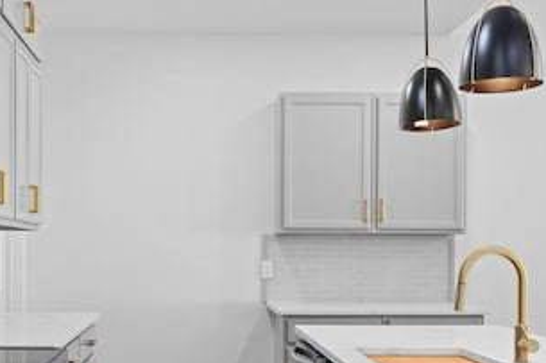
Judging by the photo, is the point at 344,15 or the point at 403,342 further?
the point at 344,15

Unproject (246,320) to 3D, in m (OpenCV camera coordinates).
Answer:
(-0.18, 0.91, 5.08)

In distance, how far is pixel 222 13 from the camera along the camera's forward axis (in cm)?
475

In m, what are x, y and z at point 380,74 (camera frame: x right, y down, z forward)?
(0.69, -0.69, 5.32)

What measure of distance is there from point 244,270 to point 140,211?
0.78 m

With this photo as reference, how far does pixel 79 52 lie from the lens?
5.12m

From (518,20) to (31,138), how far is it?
2.40 meters

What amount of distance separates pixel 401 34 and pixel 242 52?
1045 millimetres

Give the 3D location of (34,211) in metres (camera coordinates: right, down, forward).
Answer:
(-1.21, 0.15, 3.90)

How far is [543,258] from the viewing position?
5325mm

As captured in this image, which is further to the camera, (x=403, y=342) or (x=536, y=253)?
(x=536, y=253)

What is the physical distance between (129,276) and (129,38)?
5.10ft

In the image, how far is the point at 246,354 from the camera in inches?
200

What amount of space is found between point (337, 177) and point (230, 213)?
29.7 inches

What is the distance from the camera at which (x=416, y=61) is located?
5.36 meters

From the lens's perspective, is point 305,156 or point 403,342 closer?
point 403,342

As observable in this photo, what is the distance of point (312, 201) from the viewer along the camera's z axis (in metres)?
4.86

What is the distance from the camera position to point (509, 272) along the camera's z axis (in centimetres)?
531

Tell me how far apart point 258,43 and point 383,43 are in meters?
0.82

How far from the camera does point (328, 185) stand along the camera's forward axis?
16.0 ft

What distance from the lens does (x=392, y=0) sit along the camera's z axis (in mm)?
4614
